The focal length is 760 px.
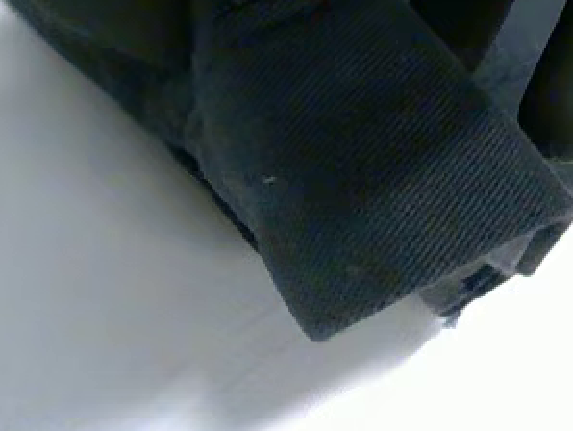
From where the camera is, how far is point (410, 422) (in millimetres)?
192

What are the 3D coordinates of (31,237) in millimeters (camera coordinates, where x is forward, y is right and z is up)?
(170, -55, -4)

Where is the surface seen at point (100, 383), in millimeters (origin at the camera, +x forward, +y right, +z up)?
(163, -38, -34)

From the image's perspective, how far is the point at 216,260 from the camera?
0.188 metres

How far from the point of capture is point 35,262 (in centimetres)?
16.8

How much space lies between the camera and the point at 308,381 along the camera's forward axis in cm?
18.4

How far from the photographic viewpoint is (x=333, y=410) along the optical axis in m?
0.184

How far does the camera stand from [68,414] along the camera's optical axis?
0.519ft

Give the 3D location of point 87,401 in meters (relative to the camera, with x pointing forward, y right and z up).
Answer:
(0.161, -0.040, -0.037)

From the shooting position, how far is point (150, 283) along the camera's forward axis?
0.584 feet

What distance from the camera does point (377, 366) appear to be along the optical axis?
195mm

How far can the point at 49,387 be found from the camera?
0.520ft
